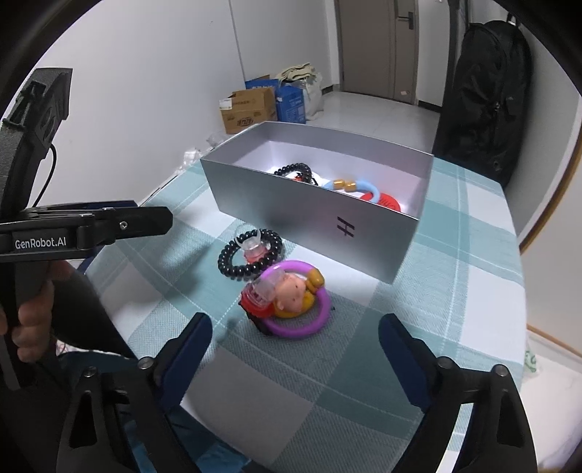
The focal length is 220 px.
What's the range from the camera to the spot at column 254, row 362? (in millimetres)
125 mm
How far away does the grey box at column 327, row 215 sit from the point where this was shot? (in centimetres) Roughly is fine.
14 cm
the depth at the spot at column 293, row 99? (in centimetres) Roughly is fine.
111 cm
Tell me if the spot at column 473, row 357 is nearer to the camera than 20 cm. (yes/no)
Yes
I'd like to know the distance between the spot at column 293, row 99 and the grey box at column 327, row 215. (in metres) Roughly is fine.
1.32 m
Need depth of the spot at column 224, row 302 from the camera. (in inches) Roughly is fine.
6 in
